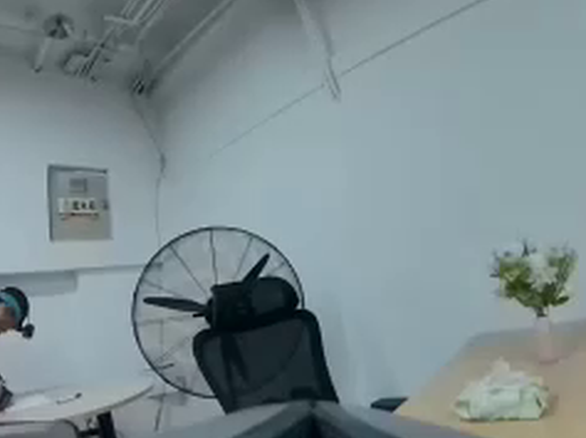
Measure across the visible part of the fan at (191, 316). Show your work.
Actual size ≈ 74.2 cm
Edges: (149, 362), (264, 240)
Size in pixels = √((264 - 149)² + (362 - 240)²) = 168 px
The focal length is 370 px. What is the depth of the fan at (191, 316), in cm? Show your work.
Distance from the camera = focal length × actual size / size in pixels = 370 × 74.2 / 168 = 163.4 cm
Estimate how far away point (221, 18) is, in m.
2.45
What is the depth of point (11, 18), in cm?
182.7
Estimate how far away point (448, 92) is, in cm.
153.5
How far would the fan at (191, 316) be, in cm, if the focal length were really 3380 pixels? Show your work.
Distance from the camera = focal length × actual size / size in pixels = 3380 × 74.2 / 168 = 1492.8 cm
